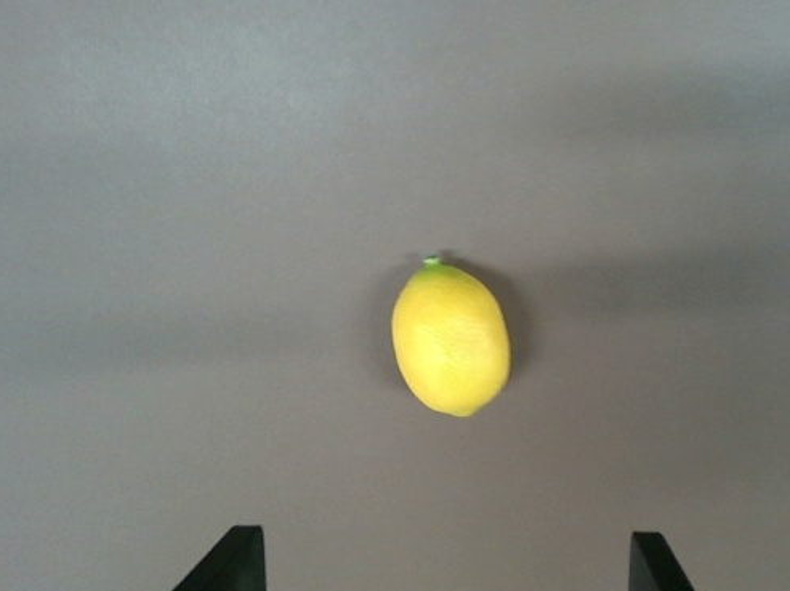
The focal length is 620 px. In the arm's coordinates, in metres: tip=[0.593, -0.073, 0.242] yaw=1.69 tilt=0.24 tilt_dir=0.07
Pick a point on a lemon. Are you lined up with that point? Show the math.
Lemon: pixel (452, 345)
Spot straight below the gripper: (471, 336)
Gap right in the picture: about -0.011 m
Gap up in the picture: about -0.004 m
Picture right, in the arm's axes = (cos(yaw), sin(yaw)) = (cos(1.69), sin(1.69)) = (-0.119, 0.993)
Picture up, in the arm's axes = (-sin(yaw), cos(yaw)) = (-0.993, -0.119)
Move = gap right * picture right + gap up * picture up = -0.011 * (-0.119, 0.993) + (-0.004) * (-0.993, -0.119) = (0.005, -0.010) m
New position = tip + move = (0.593, -0.073) + (0.005, -0.010) = (0.598, -0.083) m
Distance to move = sqrt(0.005^2 + (-0.010)^2) = 0.011 m
Lined up (within 0.02 m)? 0.011 < 0.02, so yes
